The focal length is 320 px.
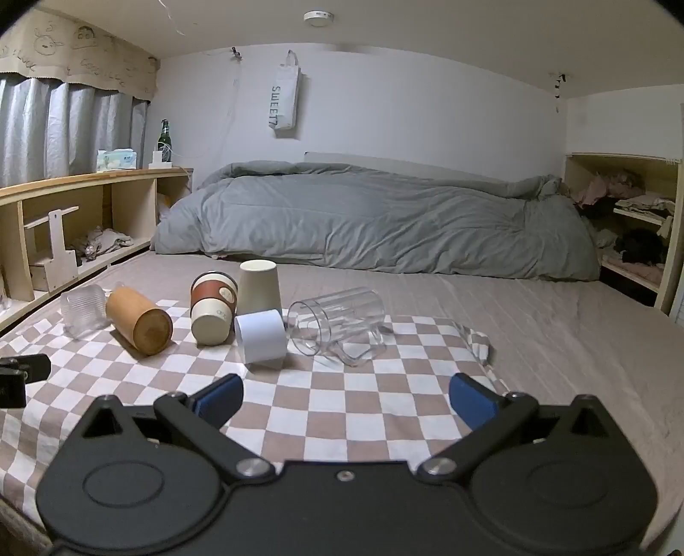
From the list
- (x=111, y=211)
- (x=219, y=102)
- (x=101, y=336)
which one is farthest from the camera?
(x=219, y=102)

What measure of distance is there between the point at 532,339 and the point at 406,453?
1.830ft

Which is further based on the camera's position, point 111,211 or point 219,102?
point 219,102

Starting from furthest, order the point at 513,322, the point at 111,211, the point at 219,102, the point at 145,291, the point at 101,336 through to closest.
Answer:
the point at 219,102
the point at 111,211
the point at 513,322
the point at 145,291
the point at 101,336

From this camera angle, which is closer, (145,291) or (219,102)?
(145,291)

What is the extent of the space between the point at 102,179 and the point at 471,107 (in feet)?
5.167

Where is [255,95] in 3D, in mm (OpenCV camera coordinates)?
(-437, -946, 1231)

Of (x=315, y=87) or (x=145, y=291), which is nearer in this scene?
(x=145, y=291)

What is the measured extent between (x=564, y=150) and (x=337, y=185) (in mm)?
1301

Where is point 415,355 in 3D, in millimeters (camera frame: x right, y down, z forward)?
(94, 83, 441)

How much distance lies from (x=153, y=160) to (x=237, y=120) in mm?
433

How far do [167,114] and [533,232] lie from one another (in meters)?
1.838

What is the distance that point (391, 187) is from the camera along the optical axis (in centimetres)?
126.5

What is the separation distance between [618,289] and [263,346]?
1.504m

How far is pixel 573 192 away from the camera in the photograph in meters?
1.376

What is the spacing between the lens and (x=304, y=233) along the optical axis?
42.28 inches

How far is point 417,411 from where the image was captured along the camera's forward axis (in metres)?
0.332

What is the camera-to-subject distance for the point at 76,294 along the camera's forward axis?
0.375 meters

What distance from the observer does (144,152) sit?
1282mm

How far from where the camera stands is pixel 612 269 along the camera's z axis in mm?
1087

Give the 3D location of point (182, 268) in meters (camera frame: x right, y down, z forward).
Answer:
(-0.530, -0.091, 0.913)

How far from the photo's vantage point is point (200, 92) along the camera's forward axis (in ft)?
3.940

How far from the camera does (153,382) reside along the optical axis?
0.325 metres
